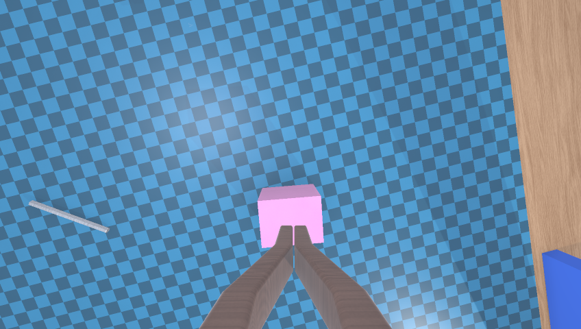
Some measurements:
1. For the point at (445, 17) and the block at (290, 212), whose distance to the camera is larger?
the point at (445, 17)
2. Give the depth of the point at (3, 93) relative to the camera.
22.5 centimeters
3. Range to the point at (172, 241)?
24.9 centimeters
